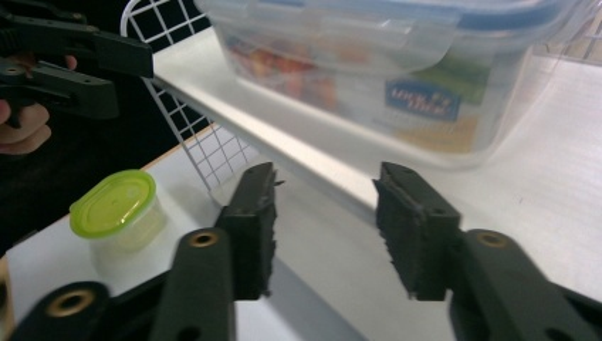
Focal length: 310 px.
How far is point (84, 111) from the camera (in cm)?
17.5
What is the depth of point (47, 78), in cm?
16.4
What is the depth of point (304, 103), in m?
0.185
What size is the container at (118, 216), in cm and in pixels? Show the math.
Physical span ≈ 10.2 cm
Edges: (98, 185), (143, 247)
Span in pixels = √((143 − 98)² + (247 − 185)²) = 77 px
